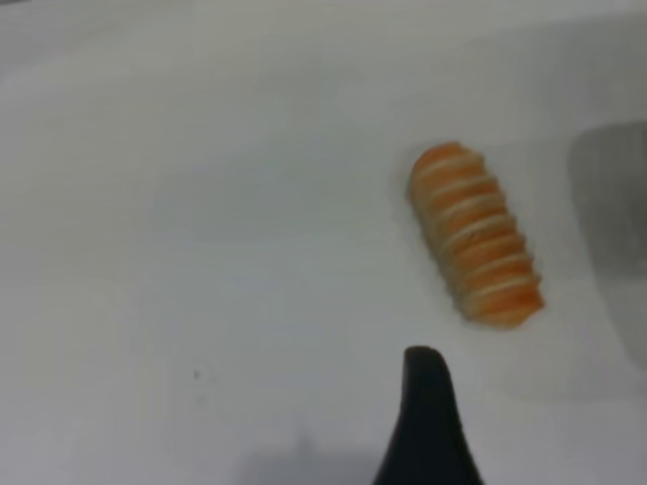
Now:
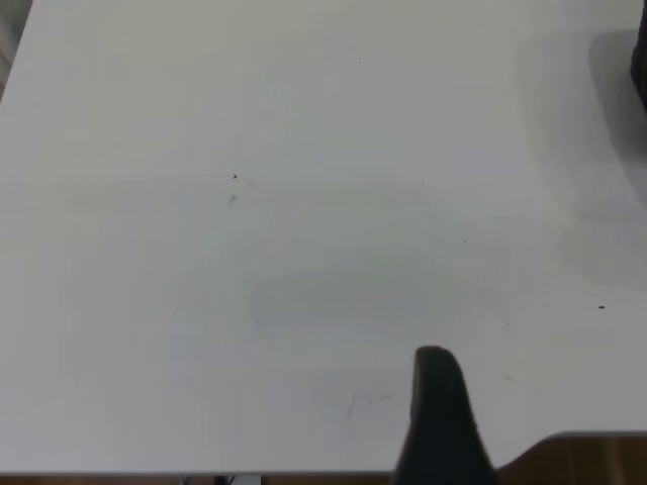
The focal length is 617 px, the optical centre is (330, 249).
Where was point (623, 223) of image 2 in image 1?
[621, 377]
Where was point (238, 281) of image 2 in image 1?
out of view
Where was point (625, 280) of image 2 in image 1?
[629, 450]
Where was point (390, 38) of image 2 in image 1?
[343, 168]
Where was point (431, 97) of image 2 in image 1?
[396, 240]
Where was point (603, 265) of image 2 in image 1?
[604, 434]
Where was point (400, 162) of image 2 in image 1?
[373, 329]
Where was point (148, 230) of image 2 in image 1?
[104, 461]
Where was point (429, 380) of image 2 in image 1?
on the gripper
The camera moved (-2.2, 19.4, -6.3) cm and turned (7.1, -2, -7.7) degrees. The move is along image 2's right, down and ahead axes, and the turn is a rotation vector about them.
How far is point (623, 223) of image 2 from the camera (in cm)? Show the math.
Match in image 1: (621, 377)
Lens distortion: small
With the camera's turn undone = (621, 377) rotated by (-7.1, 2, 7.7) degrees = (633, 504)
Parallax in y = 504 - 223 = 281 px
Pixels from centre = 504 - 249 = 255 px
Depth = (focal length * move down - pixels from centre * move ahead) / parallax = (617 * 19.4 - 255 * (-6.3)) / 281 = (11969.8 - (-1606.5)) / 281 = 13576.3 / 281 = 48.3 cm
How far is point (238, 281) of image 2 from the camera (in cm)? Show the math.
Match in image 1: out of view, so can't triangulate
Estimated depth: about 46.2 cm
